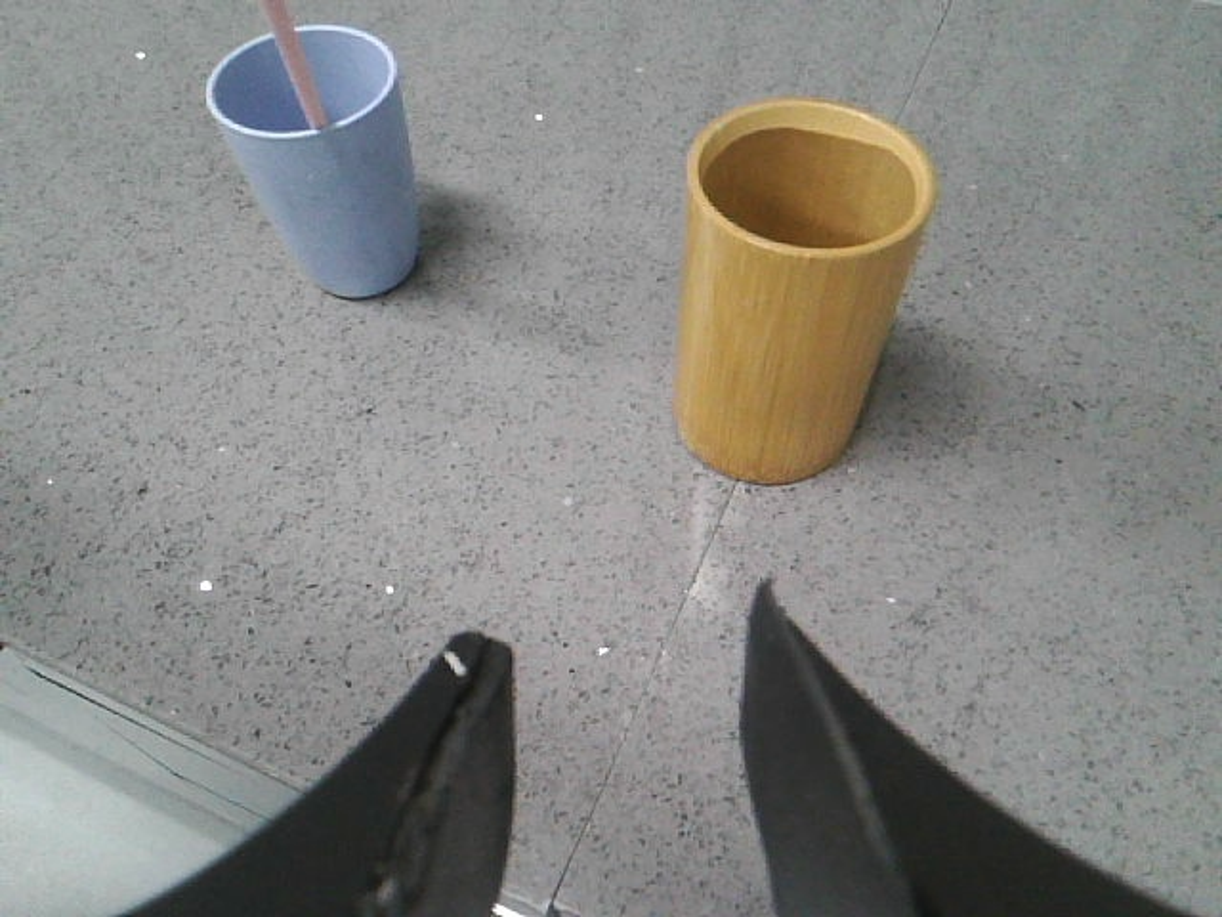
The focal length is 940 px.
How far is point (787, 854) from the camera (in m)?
0.092
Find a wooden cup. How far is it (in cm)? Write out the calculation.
Position in the image: (812, 191)
Edges: (709, 466), (837, 106)
Size in the image = √((837 - 709)² + (466 - 106)²) = 382 px
Real size ≈ 14.8 cm
Depth = focal length × real size / size in the image = 940 × 14.8 / 382 = 36.4 cm
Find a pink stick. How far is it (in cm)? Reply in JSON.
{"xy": [316, 113], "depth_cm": 37.4}
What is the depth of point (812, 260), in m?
0.290
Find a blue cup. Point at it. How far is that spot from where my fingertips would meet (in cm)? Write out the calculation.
Where the fingertips would meet: pixel (629, 694), depth ≈ 11.7 cm
Blue cup: pixel (333, 186), depth ≈ 39.4 cm
Ahead = object depth - fingertip depth = 39.4 - 11.7 = 27.7 cm
Right of the fingertips ≈ -11.6 cm
Down from the fingertips ≈ -13.6 cm
Total distance = √(ahead² + right² + down²) = √(27.7² + (-11.6)² + (-13.6)²) = 33.0 cm
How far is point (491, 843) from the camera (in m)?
0.093
